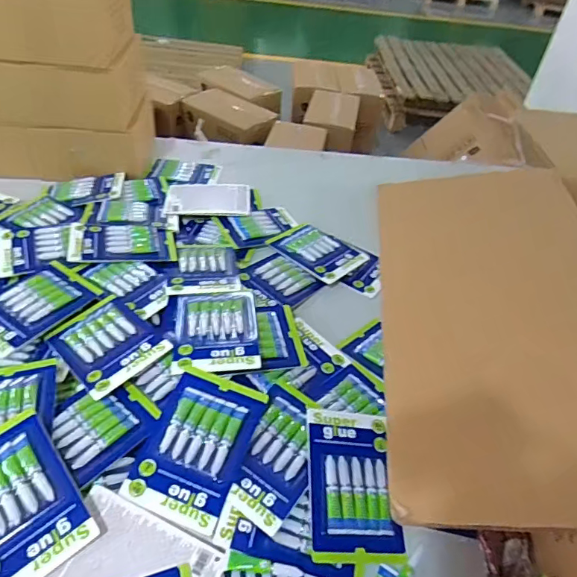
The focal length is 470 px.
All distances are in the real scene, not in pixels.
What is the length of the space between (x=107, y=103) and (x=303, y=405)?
72.1 cm

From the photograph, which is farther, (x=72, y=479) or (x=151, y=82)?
(x=151, y=82)

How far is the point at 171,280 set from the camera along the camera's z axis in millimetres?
757

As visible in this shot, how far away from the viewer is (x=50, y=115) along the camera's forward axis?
942mm

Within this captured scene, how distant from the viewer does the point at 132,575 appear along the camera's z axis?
0.482 m

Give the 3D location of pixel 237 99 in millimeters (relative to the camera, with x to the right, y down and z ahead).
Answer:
(-249, -920, 2304)

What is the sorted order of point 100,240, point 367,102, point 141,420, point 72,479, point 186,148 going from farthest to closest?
point 367,102
point 186,148
point 100,240
point 141,420
point 72,479

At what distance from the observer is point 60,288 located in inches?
28.13

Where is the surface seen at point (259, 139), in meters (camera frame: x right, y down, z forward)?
(-0.141, -0.711, 2.262)

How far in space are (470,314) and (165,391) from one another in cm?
38.1

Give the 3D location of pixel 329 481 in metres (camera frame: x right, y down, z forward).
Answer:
(0.048, 0.225, 0.550)

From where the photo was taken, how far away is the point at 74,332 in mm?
665

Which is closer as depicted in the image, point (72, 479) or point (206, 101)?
point (72, 479)

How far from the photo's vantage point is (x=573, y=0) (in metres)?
1.777

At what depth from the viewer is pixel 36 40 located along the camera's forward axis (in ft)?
2.792

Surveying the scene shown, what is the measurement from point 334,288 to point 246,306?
0.211 m

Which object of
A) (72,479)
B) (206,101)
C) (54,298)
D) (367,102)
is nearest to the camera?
(72,479)

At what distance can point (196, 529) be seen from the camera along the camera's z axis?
1.682 feet

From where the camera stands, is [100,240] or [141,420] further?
[100,240]

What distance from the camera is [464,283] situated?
56.1 centimetres

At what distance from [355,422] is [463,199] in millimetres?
308

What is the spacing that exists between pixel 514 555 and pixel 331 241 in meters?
0.574

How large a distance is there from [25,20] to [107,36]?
0.440 feet
